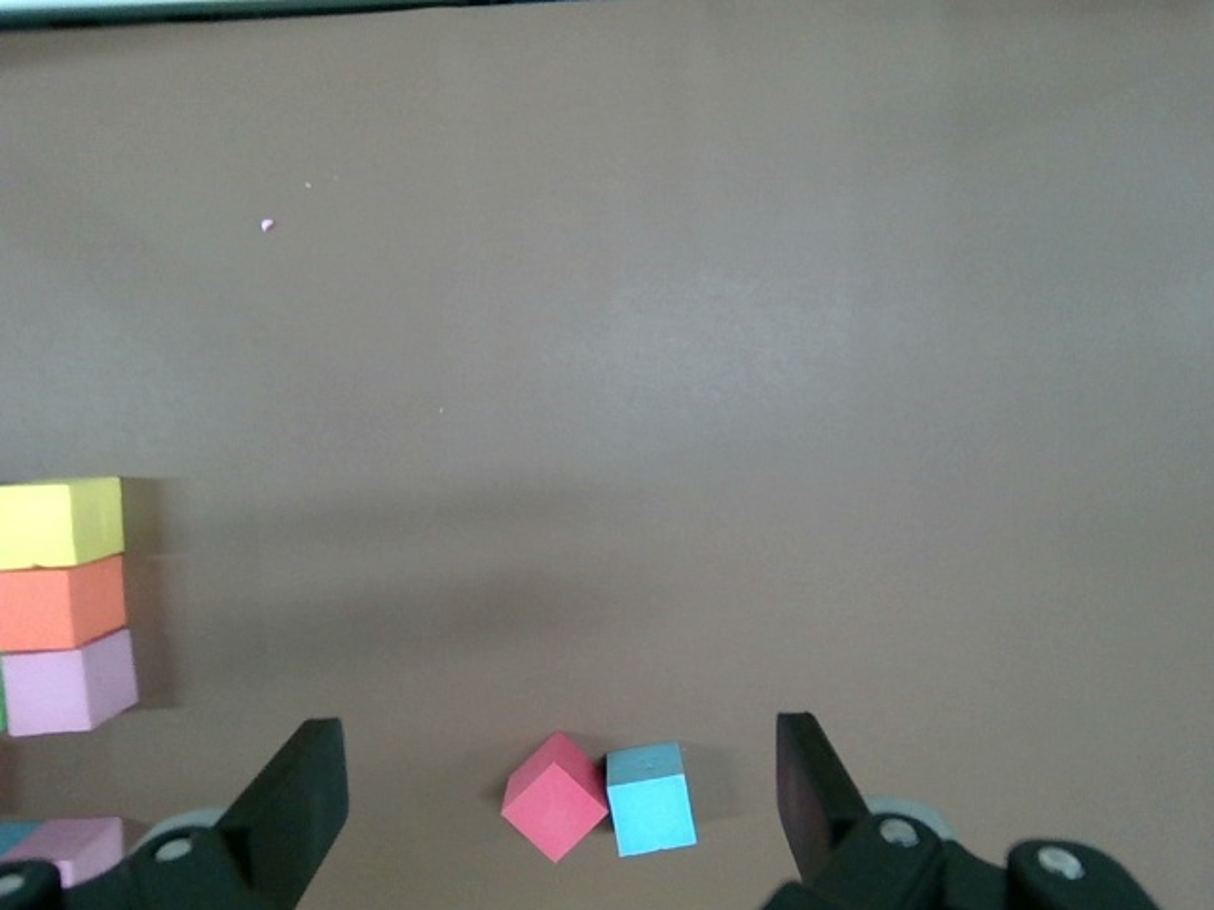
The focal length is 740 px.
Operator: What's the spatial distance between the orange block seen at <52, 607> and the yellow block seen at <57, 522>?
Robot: 2.6 inches.
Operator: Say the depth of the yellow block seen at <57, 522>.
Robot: 21.2 inches.
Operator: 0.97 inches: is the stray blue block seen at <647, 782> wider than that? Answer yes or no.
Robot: Yes.
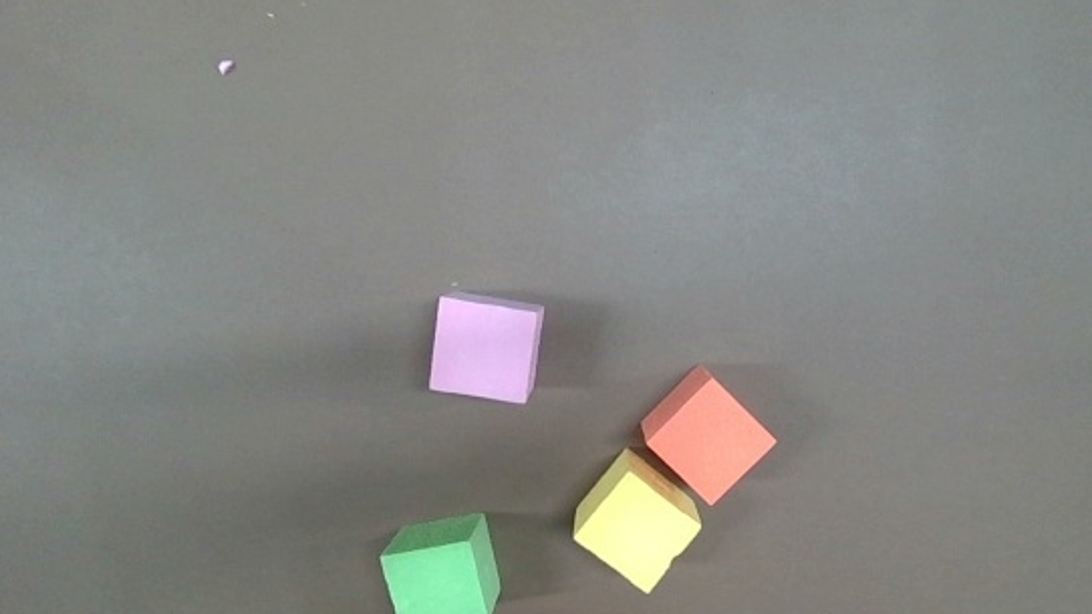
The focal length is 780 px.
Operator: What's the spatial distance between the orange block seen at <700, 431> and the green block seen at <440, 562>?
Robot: 7.4 inches.
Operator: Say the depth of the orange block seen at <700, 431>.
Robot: 19.4 inches.
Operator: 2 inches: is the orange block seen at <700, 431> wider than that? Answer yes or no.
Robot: Yes.
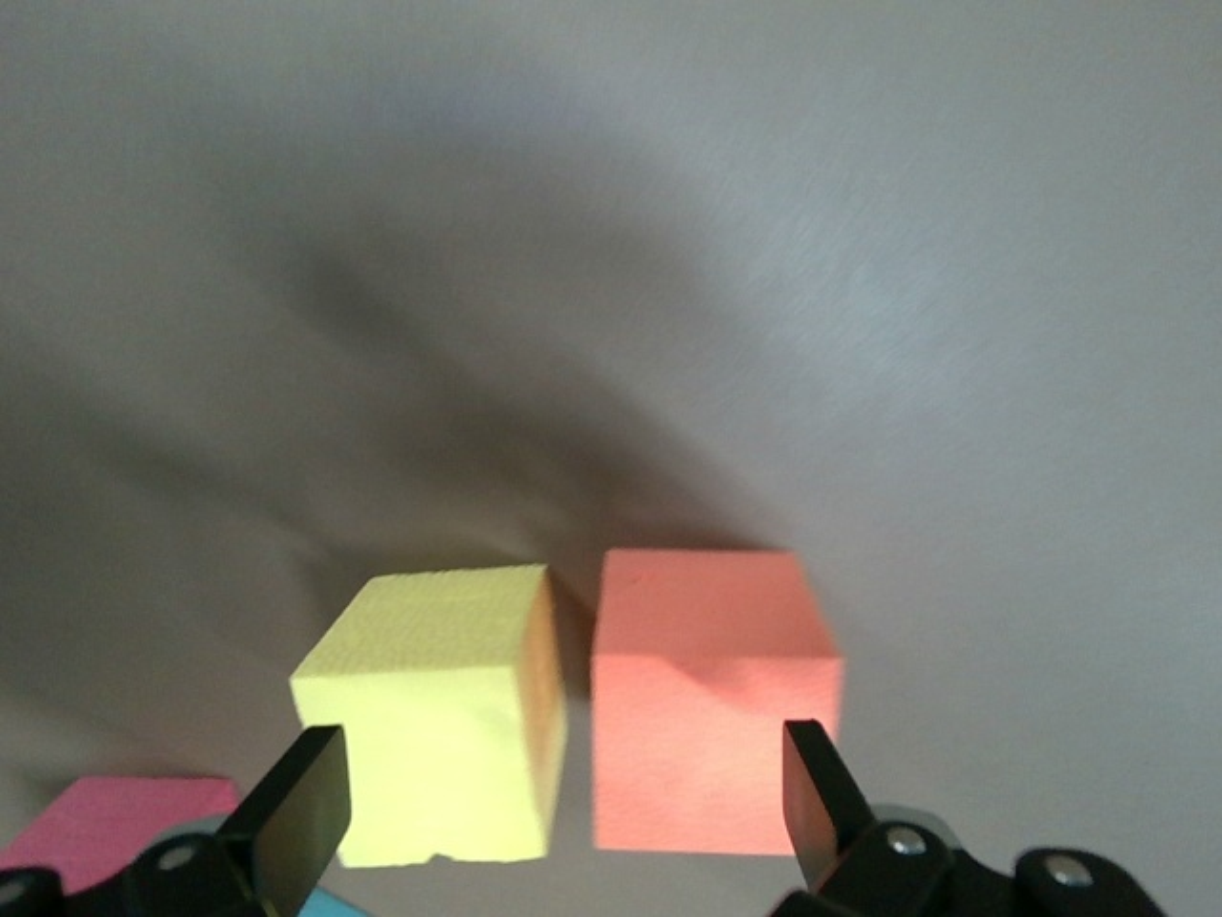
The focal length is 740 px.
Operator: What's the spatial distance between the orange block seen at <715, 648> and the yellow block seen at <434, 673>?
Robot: 2.8 inches.
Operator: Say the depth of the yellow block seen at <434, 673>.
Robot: 7.2 inches.
